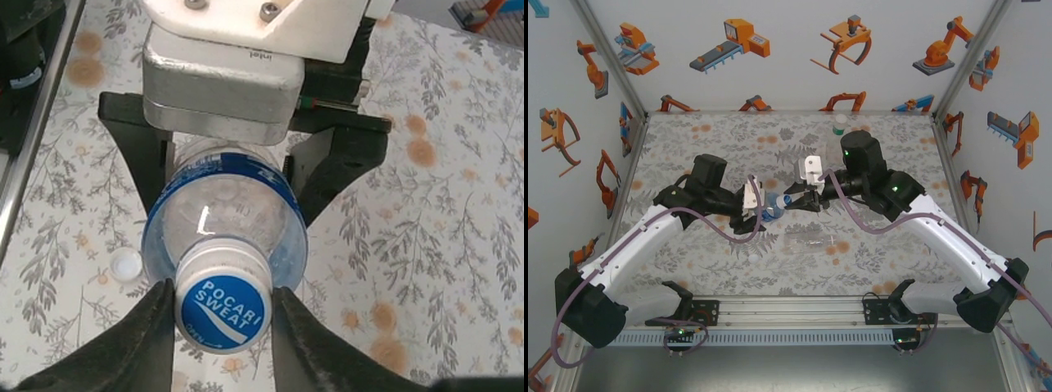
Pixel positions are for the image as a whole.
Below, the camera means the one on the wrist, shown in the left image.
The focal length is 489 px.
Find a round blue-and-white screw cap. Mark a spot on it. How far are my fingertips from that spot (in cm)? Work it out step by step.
Where the fingertips would meet: pixel (224, 297), depth ≈ 14.9 cm
Round blue-and-white screw cap: pixel (222, 311), depth ≈ 14.0 cm
Forward = object depth − fingertip depth = 14.0 − 14.9 = -0.9 cm
Right of the fingertips ≈ -0.1 cm
Down from the fingertips ≈ 0.3 cm
Straight-line distance = √(forward² + right² + down²) = √((-0.9)² + (-0.1)² + 0.3²) = 1.0 cm
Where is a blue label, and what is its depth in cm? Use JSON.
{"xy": [236, 164], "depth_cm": 18.1}
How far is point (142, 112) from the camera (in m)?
0.18
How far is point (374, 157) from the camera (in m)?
0.19
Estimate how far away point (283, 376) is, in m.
0.12
